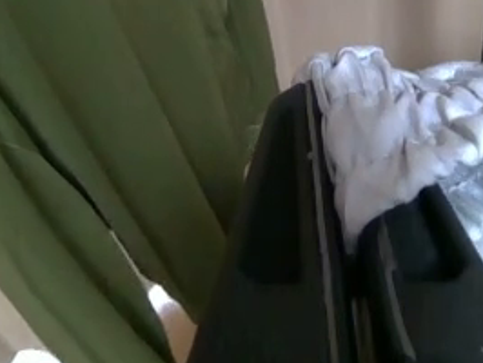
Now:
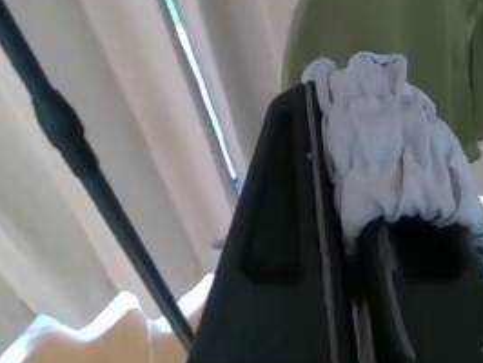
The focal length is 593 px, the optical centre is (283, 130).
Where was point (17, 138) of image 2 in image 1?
out of view
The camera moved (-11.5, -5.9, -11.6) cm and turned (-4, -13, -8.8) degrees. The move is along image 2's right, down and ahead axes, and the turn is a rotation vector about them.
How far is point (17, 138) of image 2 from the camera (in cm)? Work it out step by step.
Same point in image 1: out of view, so can't triangulate
Depth ~ 79.4 cm
